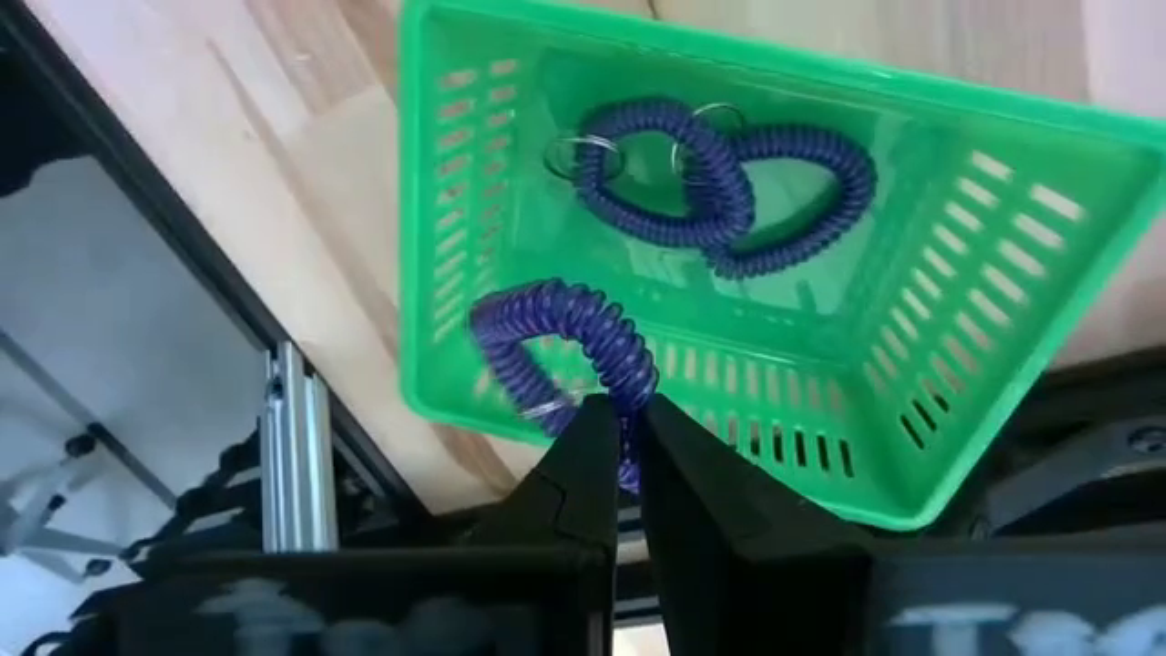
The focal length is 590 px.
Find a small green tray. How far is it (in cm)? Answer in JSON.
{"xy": [913, 328], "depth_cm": 17.3}
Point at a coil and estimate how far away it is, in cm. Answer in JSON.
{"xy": [616, 396], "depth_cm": 10.3}
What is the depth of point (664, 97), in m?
0.164
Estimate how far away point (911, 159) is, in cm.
16.4
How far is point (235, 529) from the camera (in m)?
0.316
